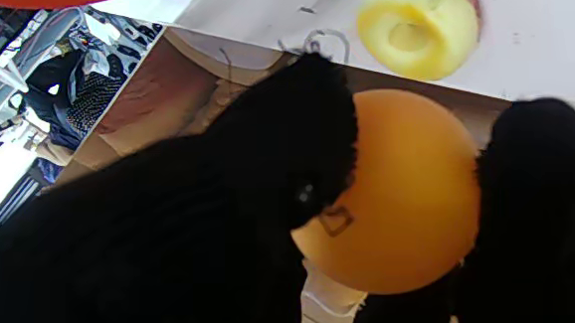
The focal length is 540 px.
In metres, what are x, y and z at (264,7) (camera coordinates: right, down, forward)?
(-0.021, -0.145, 0.531)

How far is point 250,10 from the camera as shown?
0.556 metres

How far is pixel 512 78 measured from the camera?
40.0cm

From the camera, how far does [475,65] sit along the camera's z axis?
16.22 inches

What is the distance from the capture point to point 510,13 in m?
0.348

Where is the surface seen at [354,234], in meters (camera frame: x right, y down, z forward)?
(0.014, 0.015, 0.111)

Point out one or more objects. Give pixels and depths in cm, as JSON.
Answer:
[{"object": "orange ping pong ball", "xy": [393, 187], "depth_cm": 10.8}]

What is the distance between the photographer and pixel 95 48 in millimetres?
3563

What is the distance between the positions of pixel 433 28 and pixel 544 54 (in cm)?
8.4

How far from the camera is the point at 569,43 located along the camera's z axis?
33.9cm

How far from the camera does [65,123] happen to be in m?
3.761

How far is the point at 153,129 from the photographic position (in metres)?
0.857
